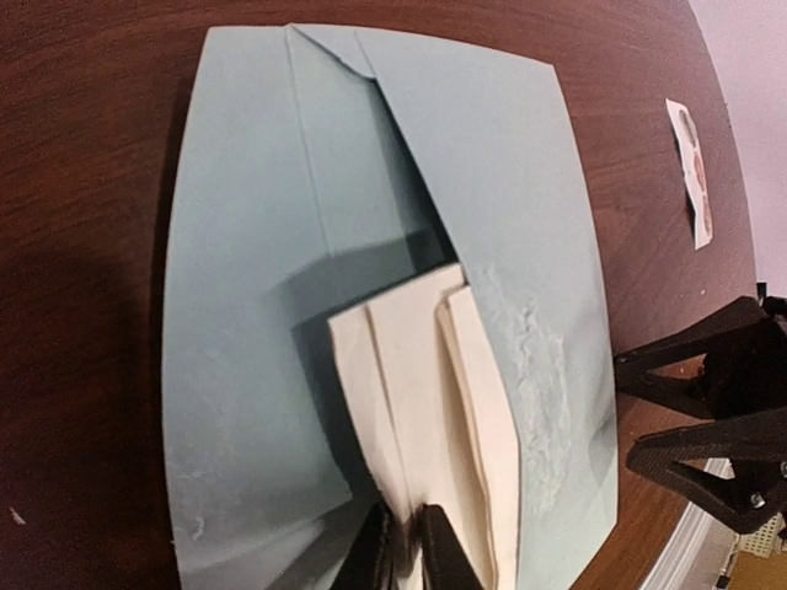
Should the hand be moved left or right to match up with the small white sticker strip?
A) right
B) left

A

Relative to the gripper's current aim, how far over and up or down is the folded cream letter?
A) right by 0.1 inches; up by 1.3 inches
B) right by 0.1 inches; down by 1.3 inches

A

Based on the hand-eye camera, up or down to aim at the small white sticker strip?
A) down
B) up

B

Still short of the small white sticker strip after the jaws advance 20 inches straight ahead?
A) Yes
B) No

B

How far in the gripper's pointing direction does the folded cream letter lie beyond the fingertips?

0.4 inches

